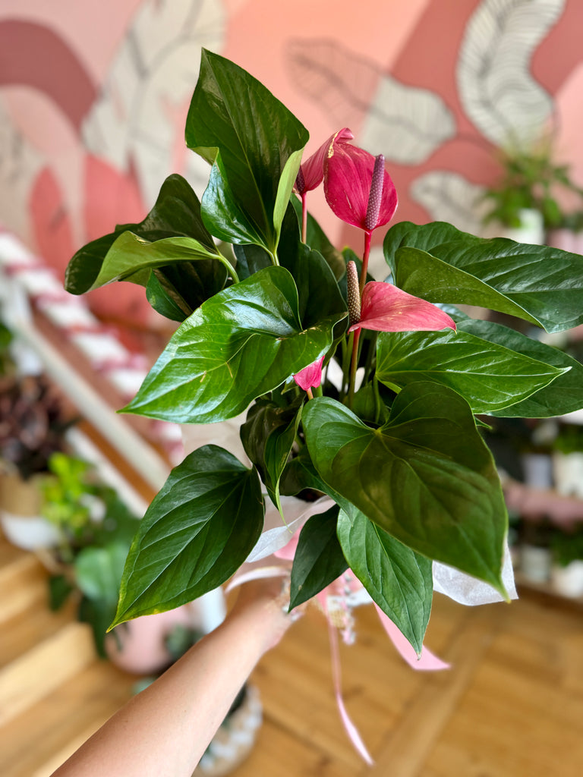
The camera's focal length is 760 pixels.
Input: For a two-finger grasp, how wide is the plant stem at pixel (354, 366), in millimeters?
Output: 5 millimeters
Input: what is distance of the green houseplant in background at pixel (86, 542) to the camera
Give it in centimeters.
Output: 147.0 centimeters
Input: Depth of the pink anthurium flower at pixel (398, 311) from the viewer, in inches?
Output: 18.5 inches
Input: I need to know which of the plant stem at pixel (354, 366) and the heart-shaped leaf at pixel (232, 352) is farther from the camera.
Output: the plant stem
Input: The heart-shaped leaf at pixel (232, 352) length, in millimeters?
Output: 144 millimeters
